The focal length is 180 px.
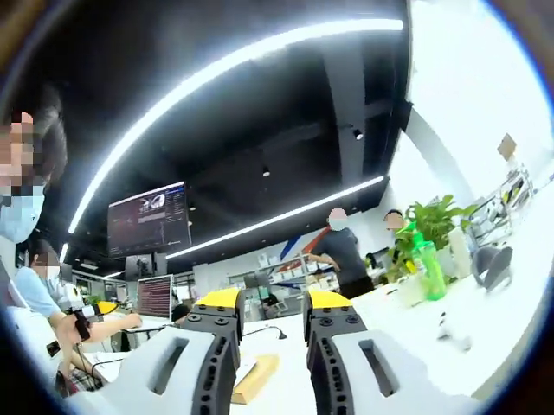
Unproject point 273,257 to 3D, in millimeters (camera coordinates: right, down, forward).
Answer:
(-46, 1570, 5581)

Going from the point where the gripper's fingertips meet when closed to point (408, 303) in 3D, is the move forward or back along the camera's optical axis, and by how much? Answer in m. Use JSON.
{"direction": "forward", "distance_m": 0.317}

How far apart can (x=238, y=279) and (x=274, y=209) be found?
8.681 feet

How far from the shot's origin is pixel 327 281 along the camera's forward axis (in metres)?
3.031

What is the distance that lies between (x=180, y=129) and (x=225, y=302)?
2487 mm

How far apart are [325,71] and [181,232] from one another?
230.5cm

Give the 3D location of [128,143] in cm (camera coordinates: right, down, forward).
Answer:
(-162.4, -70.5, 145.8)

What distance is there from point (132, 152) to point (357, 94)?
3.317 metres

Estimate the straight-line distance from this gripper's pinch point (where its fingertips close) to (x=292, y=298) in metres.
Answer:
5.341

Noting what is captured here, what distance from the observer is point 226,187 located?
10.539ft

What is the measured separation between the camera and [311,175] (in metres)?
3.518

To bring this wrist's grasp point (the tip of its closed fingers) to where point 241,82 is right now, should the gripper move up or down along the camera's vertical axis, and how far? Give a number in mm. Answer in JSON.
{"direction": "up", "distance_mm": 1495}

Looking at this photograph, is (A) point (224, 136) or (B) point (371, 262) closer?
(A) point (224, 136)

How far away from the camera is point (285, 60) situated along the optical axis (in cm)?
156.9

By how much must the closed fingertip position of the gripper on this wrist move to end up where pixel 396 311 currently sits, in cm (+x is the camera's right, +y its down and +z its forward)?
(39.2, 29.0, 30.0)

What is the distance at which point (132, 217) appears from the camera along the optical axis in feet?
2.665

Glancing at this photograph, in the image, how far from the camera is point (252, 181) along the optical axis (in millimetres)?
3276

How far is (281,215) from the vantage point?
434.5 cm

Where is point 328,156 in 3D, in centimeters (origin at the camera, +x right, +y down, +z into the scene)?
(99.0, -94.1, 316.4)

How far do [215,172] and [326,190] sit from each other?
250.9cm

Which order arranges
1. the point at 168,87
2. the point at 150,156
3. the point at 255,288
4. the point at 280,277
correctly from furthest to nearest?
the point at 280,277 → the point at 255,288 → the point at 150,156 → the point at 168,87

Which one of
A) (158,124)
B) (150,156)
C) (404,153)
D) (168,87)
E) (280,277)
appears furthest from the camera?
(280,277)

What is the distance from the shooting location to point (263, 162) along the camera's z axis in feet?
9.657

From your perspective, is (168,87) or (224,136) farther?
(224,136)

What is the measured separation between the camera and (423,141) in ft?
6.454

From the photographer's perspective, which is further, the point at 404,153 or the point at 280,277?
the point at 280,277

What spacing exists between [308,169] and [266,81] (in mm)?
1912
